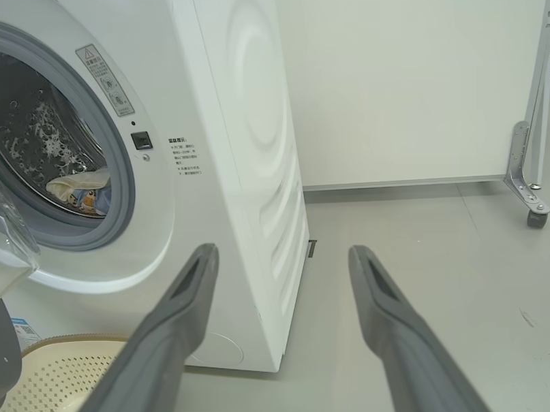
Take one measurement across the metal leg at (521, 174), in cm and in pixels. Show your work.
Actual size ≈ 24.0 cm
Edge pixels: (512, 135), (534, 226)
Apparent size = √((534 − 512)² + (226 − 135)²) = 94 px
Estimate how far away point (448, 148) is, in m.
0.888
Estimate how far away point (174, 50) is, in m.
0.309
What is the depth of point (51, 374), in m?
0.580
